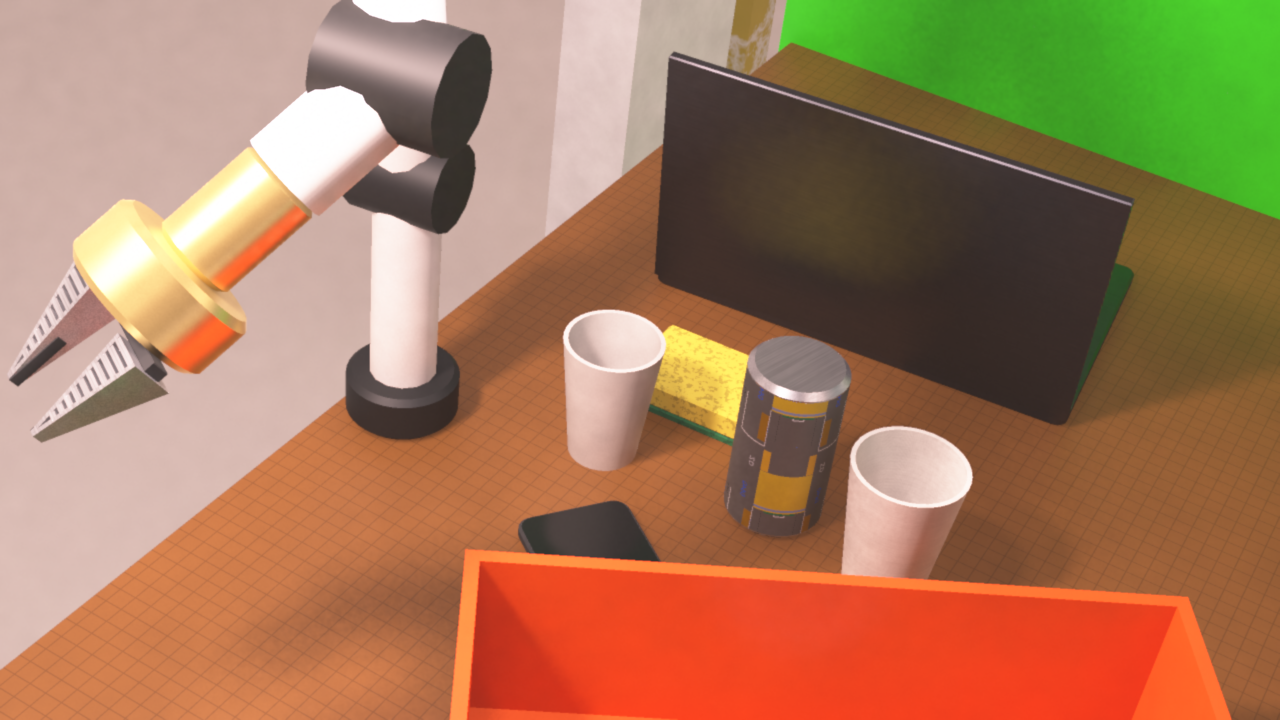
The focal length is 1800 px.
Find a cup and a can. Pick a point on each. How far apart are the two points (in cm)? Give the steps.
Cup: pixel (606, 393), depth ≈ 116.2 cm
Can: pixel (786, 435), depth ≈ 112.1 cm
Offset in the image plane ≈ 11.6 cm
Depth offset = 116.2 - 112.1 = 4.1 cm
Total distance = √(offset in the image plane² + depth offset²) = √(11.6² + 4.1²) = 12.3 cm
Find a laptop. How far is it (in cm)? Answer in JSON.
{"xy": [887, 239], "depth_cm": 126.1}
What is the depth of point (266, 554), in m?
1.118
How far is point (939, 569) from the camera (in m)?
1.170
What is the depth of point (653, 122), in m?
2.215
